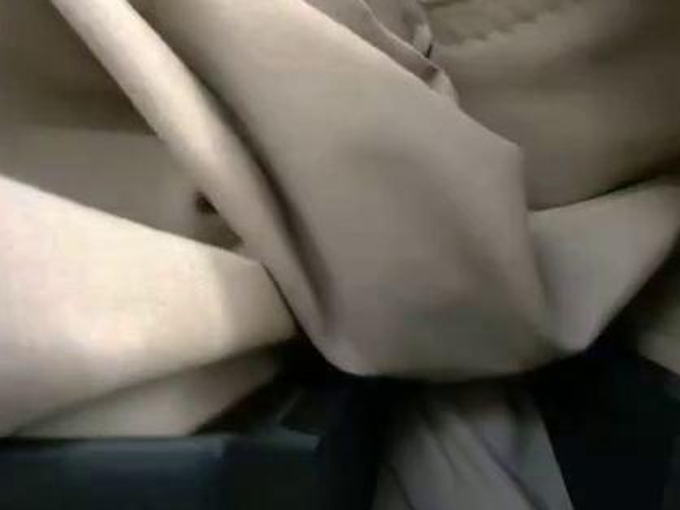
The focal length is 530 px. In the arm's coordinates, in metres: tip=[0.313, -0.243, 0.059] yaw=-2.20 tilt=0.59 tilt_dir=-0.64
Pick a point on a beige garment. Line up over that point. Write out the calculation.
Beige garment: at (373, 236)
Spot straight below the gripper: (458, 327)
Error right in the image ≈ -0.016 m
Error up in the image ≈ 0.010 m
Image right, in the arm's axes = (cos(yaw), sin(yaw)) = (cos(-2.20), sin(-2.20)) = (-0.589, -0.808)
Image up, in the arm's axes = (-sin(yaw), cos(yaw)) = (0.808, -0.589)
Move = error right × image right + error up × image up = -0.016 × (-0.589, -0.808) + 0.010 × (0.808, -0.589) = (0.018, 0.007) m
Goal = tip + move = (0.313, -0.243) + (0.018, 0.007) = (0.331, -0.236) m
Distance to move = √(0.018² + 0.007²) = 0.019 m
Lined up already (within 0.02 m)? 0.019 < 0.02, so yes
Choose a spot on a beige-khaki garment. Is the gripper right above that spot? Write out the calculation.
Beige-khaki garment: at (436, 356)
Spot straight below the gripper: (458, 327)
Error right in the image ≈ -0.007 m
Error up in the image ≈ -0.006 m
Image right, in the arm's axes = (cos(yaw), sin(yaw)) = (cos(-2.20), sin(-2.20)) = (-0.589, -0.808)
Image up, in the arm's axes = (-sin(yaw), cos(yaw)) = (0.808, -0.589)
Move = error right × image right + error up × image up = -0.007 × (-0.589, -0.808) + (-0.006) × (0.808, -0.589) = (-0.001, 0.009) m
Goal = tip + move = (0.313, -0.243) + (-0.001, 0.009) = (0.312, -0.234) m
Distance to move = √((-0.001)² + 0.009²) = 0.009 m
Lined up (within 0.02 m)? 0.009 < 0.02, so yes
